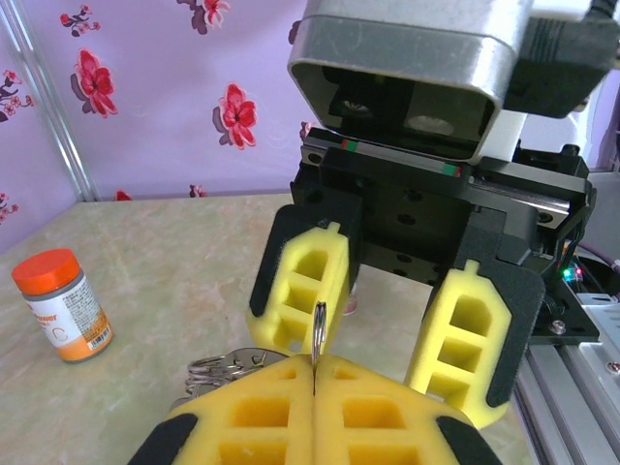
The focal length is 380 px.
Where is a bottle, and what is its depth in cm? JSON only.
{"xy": [50, 280], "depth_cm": 34.3}
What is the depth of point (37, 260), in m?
0.360
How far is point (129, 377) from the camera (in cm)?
36.6
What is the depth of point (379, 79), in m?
0.083
